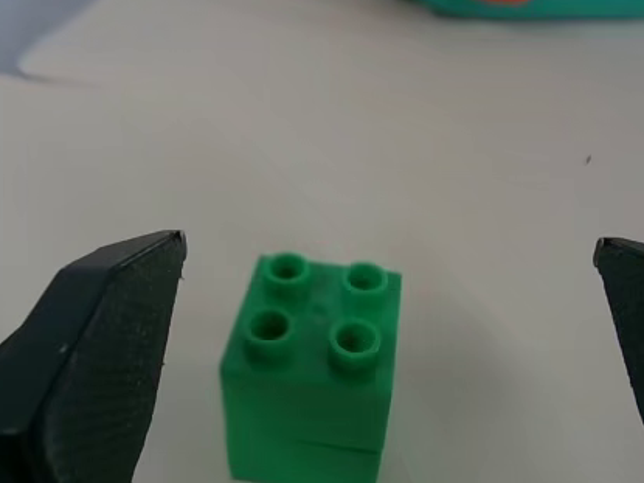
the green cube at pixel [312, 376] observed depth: 4 in
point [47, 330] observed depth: 3 in
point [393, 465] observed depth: 5 in
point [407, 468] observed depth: 5 in
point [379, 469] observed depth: 5 in
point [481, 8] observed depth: 13 in
